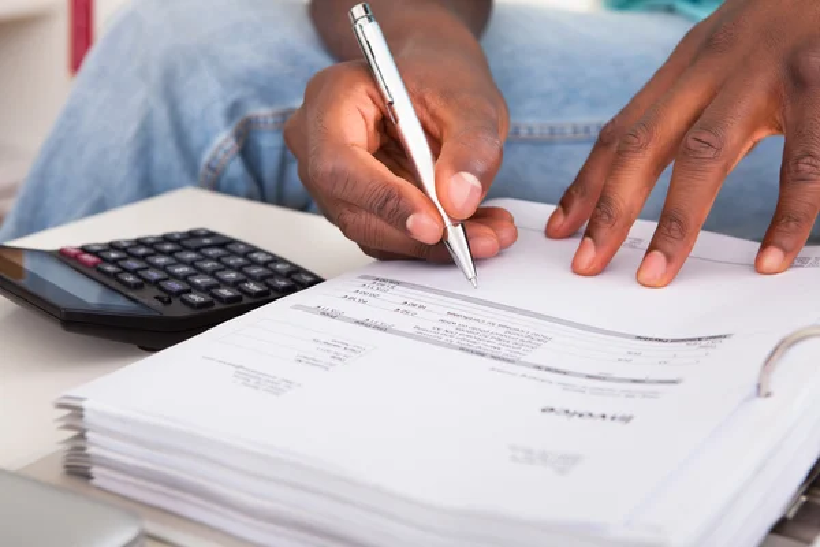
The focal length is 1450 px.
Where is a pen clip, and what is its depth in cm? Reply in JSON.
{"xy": [369, 54], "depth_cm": 57.7}
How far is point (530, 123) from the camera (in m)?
0.802
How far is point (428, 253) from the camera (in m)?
0.569
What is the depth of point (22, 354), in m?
0.547
